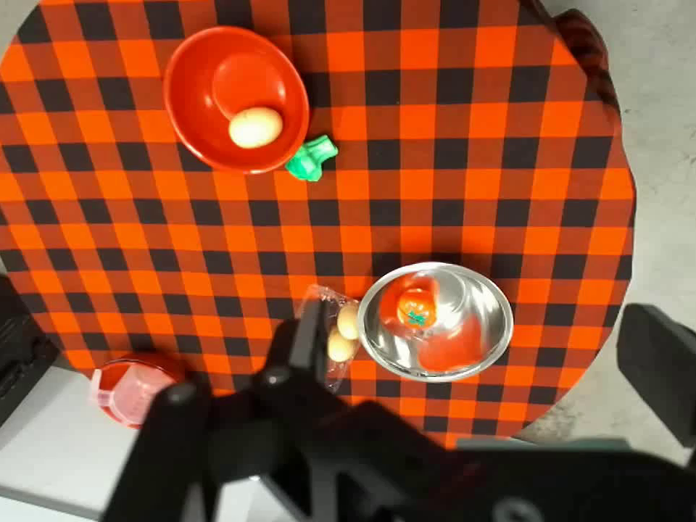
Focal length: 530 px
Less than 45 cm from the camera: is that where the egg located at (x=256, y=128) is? No
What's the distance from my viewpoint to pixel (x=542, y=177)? Approximately 63.4 cm.
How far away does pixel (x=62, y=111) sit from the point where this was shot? I'd estimate 68.8 cm.
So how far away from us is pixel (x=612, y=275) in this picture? Around 68.1 cm.
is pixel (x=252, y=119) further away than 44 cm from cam Yes
